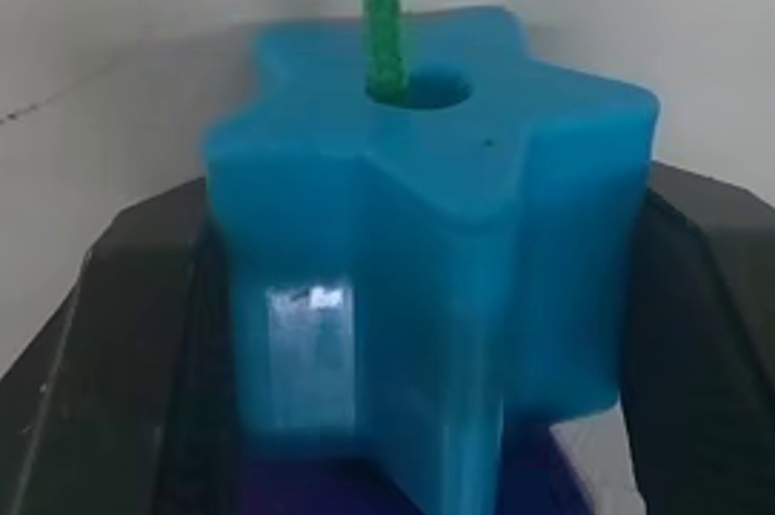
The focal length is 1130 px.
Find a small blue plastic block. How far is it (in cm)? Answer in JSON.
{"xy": [424, 247], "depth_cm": 7.5}
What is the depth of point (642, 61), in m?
0.10
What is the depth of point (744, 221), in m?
0.07
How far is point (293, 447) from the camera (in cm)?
8.9
